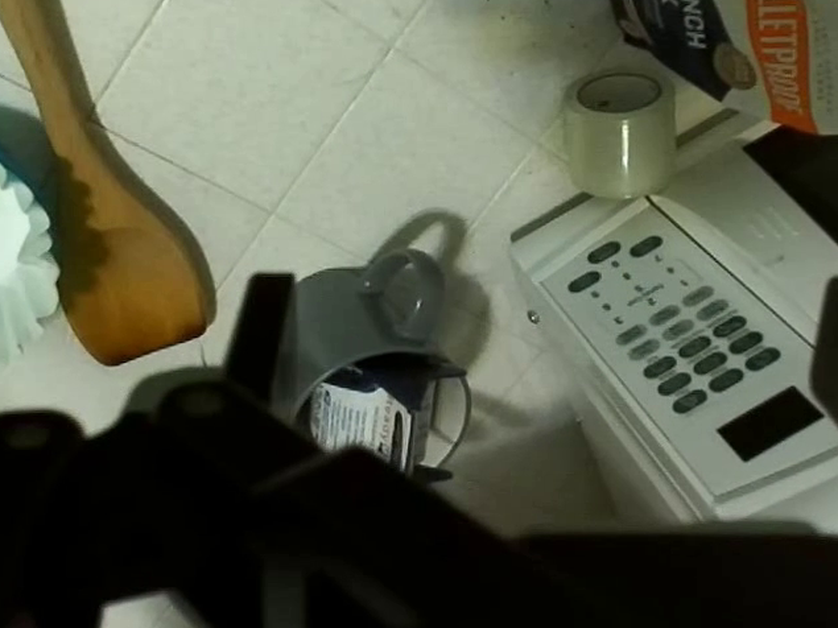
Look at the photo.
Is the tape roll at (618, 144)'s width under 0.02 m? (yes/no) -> No
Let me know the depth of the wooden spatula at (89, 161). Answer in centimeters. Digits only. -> 45.4
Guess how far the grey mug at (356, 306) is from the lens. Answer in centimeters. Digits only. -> 50.1
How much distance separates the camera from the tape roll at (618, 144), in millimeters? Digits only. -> 504
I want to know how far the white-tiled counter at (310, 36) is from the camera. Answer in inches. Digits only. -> 18.4
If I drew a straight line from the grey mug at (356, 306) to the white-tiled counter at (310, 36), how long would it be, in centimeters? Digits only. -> 14.0
